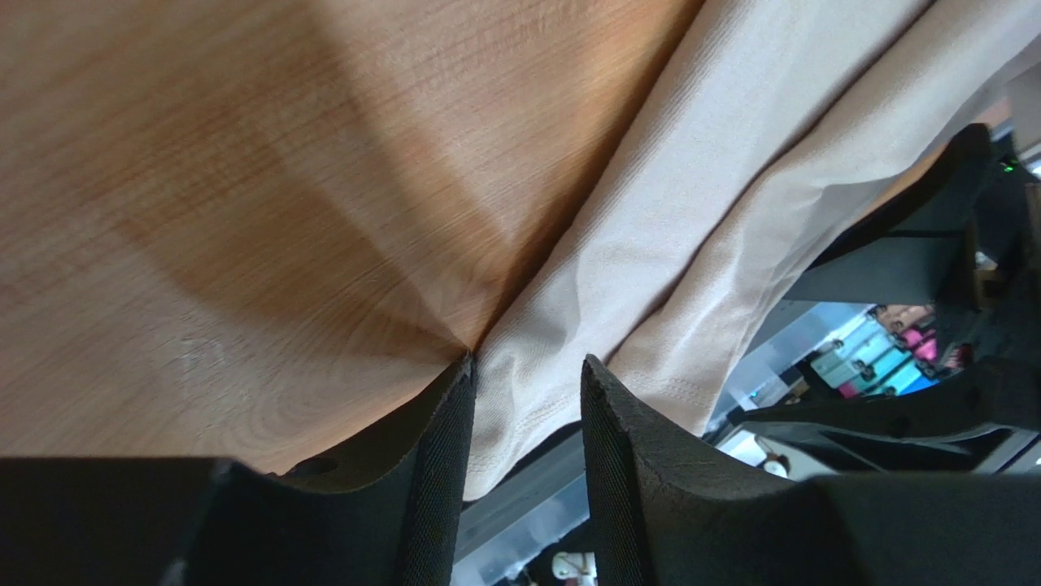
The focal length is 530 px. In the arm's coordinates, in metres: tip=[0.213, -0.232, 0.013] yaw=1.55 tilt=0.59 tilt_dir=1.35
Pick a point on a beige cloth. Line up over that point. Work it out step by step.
Beige cloth: at (681, 249)
Going straight down, the gripper lands at: (520, 359)
Gap right in the image ≈ 0.057 m
Gap up in the image ≈ 0.010 m
Image right, in the arm's axes = (cos(yaw), sin(yaw)) = (cos(1.55), sin(1.55)) = (0.021, 1.000)
Image up, in the arm's axes = (-sin(yaw), cos(yaw)) = (-1.000, 0.021)
Move = gap right · image right + gap up · image up = 0.057 · (0.021, 1.000) + 0.010 · (-1.000, 0.021) = (-0.009, 0.057) m
New position = tip + move = (0.213, -0.232) + (-0.009, 0.057) = (0.204, -0.175) m
Distance to move = √((-0.009)² + 0.057²) = 0.058 m
Lined up already (within 0.02 m)? 0.058 ≥ 0.02, so no
